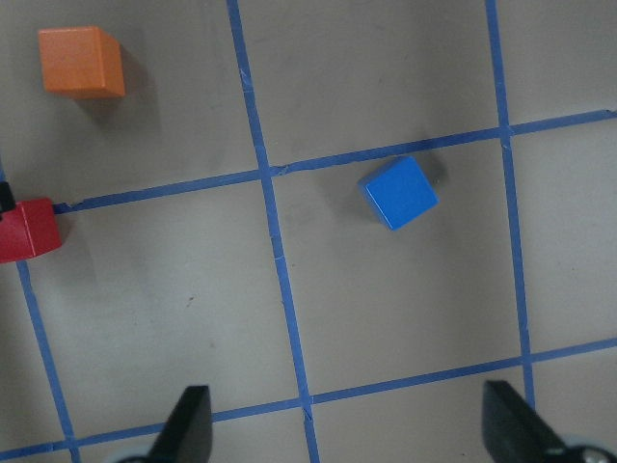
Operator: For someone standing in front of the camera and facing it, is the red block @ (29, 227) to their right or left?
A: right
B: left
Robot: A
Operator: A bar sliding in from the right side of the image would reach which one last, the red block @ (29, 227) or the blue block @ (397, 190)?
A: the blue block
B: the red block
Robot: B
